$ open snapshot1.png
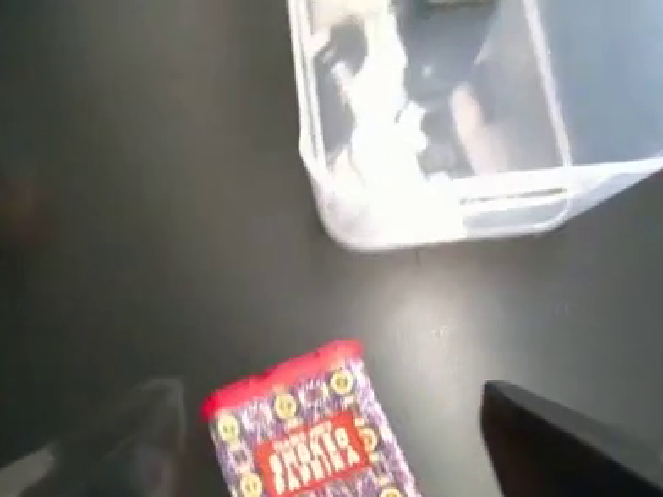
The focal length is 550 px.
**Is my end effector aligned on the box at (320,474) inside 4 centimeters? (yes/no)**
no

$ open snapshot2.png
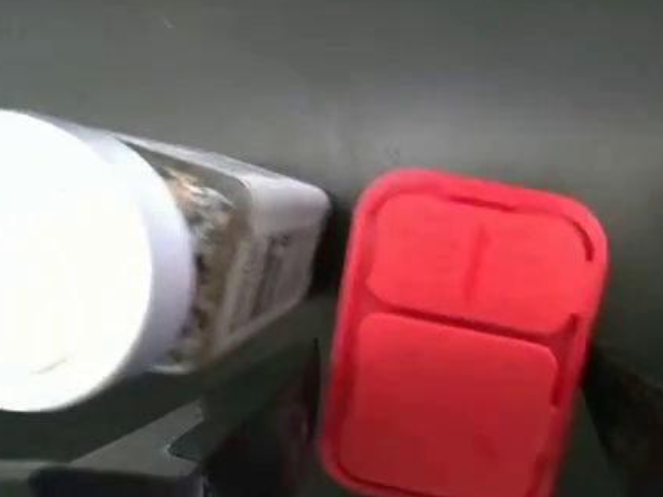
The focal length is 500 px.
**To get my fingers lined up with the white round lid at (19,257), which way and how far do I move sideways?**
Just about 7.2 centimeters to the left.

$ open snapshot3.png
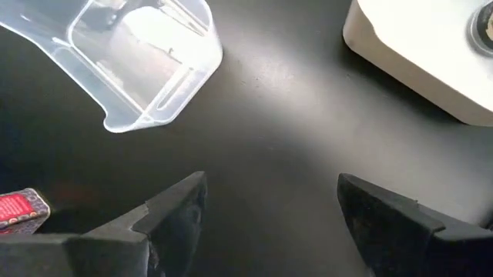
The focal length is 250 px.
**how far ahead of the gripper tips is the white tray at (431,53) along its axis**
Something like 17.8 centimeters.

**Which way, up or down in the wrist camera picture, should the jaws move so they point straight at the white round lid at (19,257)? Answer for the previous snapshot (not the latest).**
I'd say up.

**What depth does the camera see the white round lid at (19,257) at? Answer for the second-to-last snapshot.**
About 7.9 centimeters from the camera.

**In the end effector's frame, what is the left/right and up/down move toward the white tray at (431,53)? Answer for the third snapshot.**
The offset is 18.1 centimeters to the right and 5.1 centimeters up.

